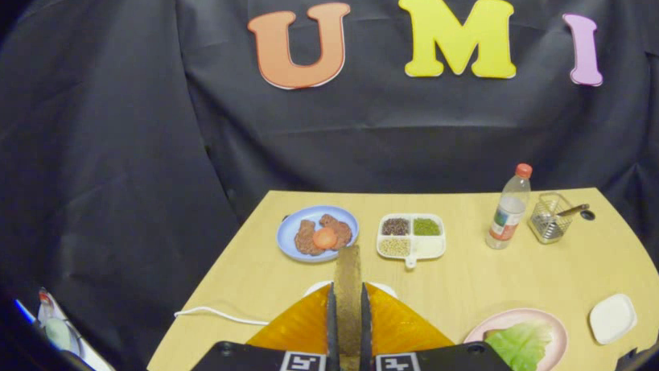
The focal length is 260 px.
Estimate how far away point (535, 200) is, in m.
0.67
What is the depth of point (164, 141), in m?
0.63
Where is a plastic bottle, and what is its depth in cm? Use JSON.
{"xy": [508, 209], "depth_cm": 46.2}
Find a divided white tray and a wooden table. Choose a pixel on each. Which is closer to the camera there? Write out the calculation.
Divided white tray: at (431, 247), depth ≈ 53.3 cm
Wooden table: at (481, 278), depth ≈ 44.2 cm
Compare the depths: 44.2 < 53.3
Answer: wooden table
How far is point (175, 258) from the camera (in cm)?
66.7
